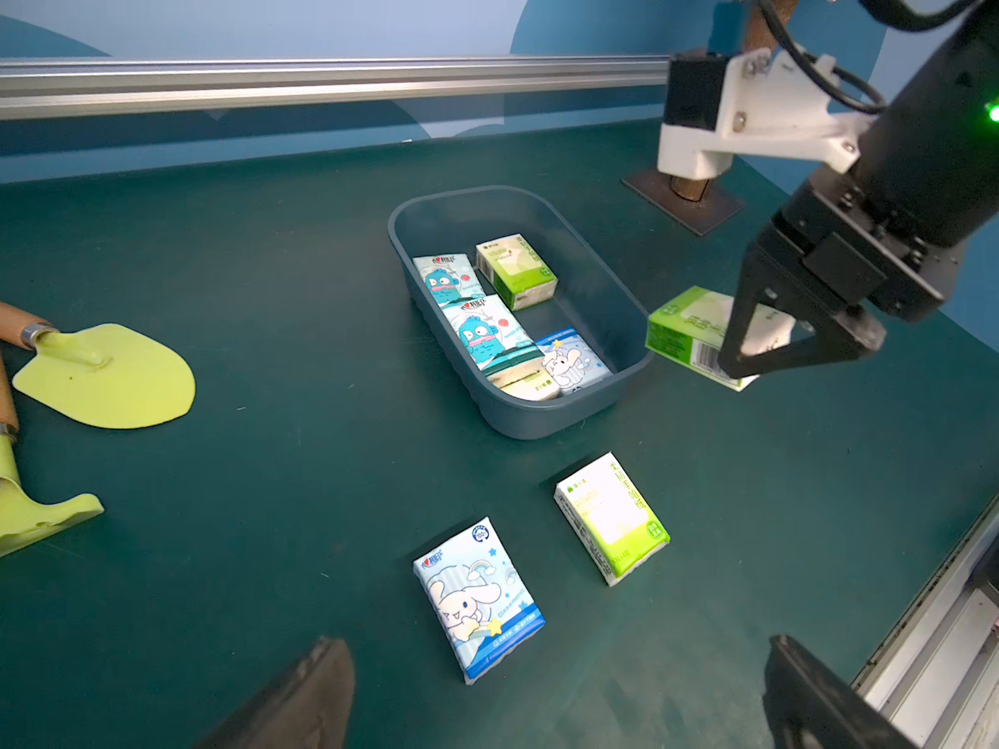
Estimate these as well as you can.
Prompt: From the tips of the fingers, how far forward along the approach axis is the lime green pack @ (516,269)?
Response: Approx. 349 millimetres.

Prompt: Which is closer to the gripper's jaws: the blue cartoon pack @ (486,329), or the grey-blue storage box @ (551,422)?
Response: The grey-blue storage box sits closer.

Prompt: Exercise: find the lateral displacement from the fingertips to the lime green pack @ (516,269).
Response: My estimate is 40 millimetres left.

